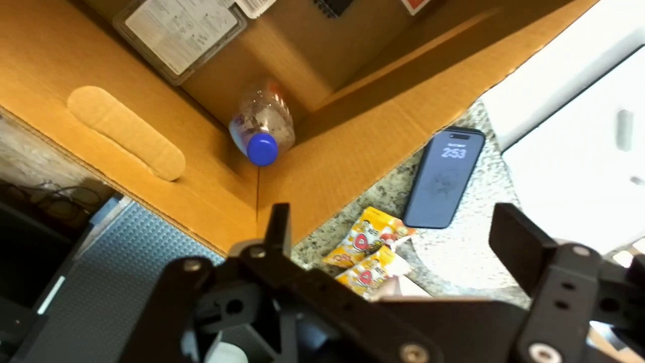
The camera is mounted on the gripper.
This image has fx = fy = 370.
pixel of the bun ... bun not found
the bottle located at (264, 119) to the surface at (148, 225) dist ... 145.4 centimeters
